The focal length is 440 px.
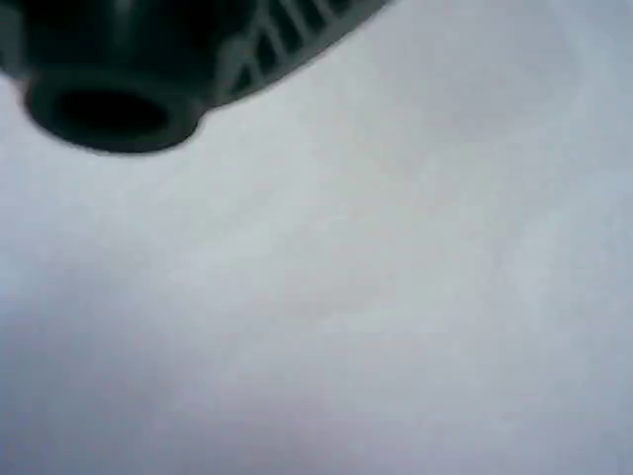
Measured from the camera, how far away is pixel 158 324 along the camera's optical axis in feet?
0.629

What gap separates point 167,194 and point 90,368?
93 mm

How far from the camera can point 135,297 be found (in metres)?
0.187

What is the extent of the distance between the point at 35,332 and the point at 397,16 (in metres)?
0.193

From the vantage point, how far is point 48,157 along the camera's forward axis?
16.4cm

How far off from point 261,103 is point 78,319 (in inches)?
4.77

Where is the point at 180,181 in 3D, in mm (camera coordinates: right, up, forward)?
(-55, 21, 168)

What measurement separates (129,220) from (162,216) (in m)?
0.013

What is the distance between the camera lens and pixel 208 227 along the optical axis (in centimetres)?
17.5

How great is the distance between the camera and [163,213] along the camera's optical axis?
17.3 centimetres

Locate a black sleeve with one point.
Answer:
(109,104)

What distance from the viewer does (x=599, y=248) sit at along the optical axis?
179 mm

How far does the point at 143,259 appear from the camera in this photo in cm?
18.0

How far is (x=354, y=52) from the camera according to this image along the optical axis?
0.497ft

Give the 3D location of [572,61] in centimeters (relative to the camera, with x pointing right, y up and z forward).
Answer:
(8.4, 6.0, 15.3)
